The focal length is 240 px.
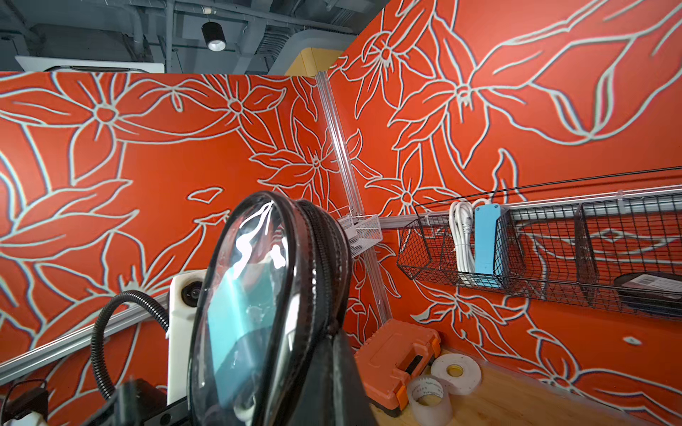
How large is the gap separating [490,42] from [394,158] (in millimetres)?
334

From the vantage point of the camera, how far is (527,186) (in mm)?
463

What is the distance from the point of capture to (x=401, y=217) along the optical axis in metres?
0.758

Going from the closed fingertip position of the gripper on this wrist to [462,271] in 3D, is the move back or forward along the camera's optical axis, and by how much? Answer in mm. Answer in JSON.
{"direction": "forward", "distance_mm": 411}

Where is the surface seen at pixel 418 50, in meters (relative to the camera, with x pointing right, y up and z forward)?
(0.211, 0.364, 0.593)

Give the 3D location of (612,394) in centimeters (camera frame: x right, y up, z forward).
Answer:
(57.0, -35.6, 48.8)

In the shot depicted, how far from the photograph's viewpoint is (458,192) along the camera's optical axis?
61.8cm

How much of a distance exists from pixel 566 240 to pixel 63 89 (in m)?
1.072

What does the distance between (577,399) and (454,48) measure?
0.757 meters

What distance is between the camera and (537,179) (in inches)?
19.08

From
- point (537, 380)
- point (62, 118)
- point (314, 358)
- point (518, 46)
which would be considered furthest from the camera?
point (537, 380)

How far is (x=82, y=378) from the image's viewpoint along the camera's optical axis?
47.6cm

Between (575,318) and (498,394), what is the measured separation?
236 mm

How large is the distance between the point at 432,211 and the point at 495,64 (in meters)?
0.352

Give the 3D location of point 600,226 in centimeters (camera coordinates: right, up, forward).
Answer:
(48.7, -3.2, 43.3)

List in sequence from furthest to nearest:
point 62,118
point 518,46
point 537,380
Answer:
point 537,380 → point 62,118 → point 518,46

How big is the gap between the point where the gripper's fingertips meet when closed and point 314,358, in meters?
0.019

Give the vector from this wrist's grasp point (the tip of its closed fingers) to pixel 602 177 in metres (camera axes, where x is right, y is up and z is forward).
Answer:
(0.430, 0.096, 0.286)

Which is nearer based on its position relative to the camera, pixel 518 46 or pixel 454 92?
pixel 518 46

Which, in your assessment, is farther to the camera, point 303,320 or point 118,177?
point 118,177

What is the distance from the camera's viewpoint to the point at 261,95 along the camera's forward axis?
0.752m

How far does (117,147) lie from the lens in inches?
21.18

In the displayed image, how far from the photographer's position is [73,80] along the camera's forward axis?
50.7 centimetres

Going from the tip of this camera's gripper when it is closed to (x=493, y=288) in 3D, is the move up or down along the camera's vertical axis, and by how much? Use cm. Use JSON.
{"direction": "down", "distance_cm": 9.4}

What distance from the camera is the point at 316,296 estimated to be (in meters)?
0.090

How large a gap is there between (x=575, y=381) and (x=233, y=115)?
104.5 cm
